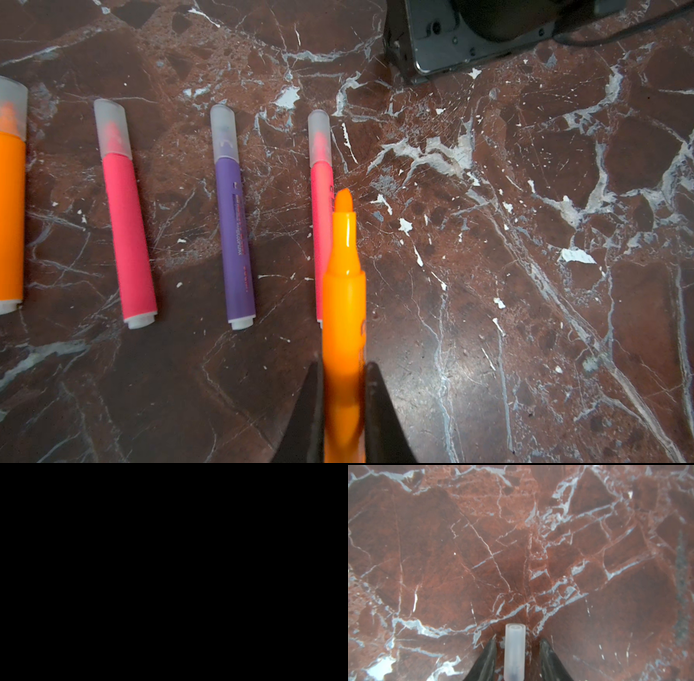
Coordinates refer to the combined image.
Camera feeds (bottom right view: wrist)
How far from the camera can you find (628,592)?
105 mm

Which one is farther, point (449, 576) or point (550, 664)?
point (449, 576)

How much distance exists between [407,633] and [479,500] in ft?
0.391

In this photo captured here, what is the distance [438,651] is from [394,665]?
35 millimetres

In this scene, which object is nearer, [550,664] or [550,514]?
[550,664]

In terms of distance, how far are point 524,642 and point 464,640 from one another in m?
0.048

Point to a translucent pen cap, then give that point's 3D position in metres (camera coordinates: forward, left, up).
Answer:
(514,648), at (0.090, 0.001, -0.052)

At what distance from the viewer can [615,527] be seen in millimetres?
110

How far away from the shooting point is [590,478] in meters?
0.112

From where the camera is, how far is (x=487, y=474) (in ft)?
0.360

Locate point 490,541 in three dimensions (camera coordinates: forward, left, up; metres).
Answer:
(0.105, 0.023, 0.026)

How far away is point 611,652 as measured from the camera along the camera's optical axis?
10.1 cm

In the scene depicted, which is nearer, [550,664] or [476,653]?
[550,664]

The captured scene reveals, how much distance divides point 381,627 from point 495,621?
90mm

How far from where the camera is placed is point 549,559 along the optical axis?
4.14 inches

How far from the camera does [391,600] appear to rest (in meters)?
0.098

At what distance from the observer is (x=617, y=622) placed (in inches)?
4.05

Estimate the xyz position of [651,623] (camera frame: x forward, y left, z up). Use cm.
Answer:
(10.4, -11.5, -4.0)
